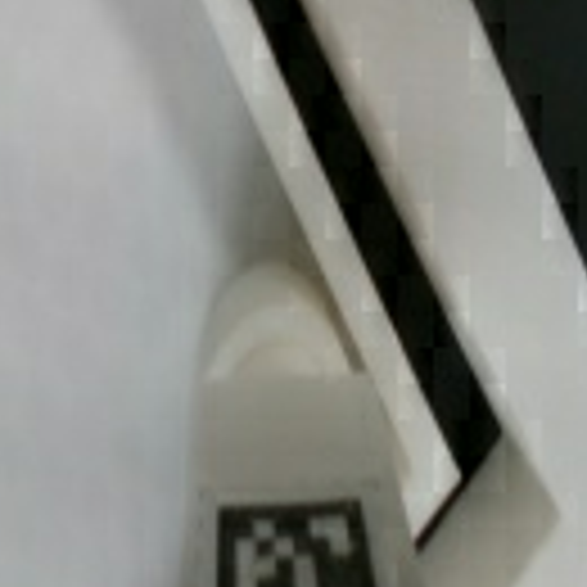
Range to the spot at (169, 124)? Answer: about 15.0 cm
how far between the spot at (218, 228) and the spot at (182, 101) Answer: about 1.7 cm
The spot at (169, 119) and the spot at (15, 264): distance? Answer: about 3.7 cm
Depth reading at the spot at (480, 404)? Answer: about 16.4 cm
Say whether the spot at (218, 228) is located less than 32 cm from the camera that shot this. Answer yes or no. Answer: yes
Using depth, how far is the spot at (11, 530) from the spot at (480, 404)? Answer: about 10.7 cm
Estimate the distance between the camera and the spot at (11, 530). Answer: about 15.6 cm
